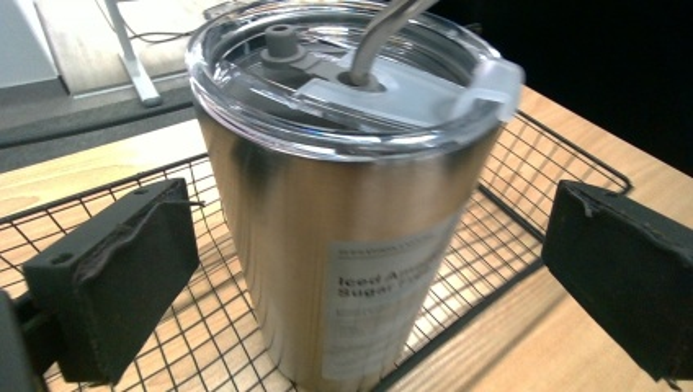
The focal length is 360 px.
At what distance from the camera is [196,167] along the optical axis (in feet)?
1.002
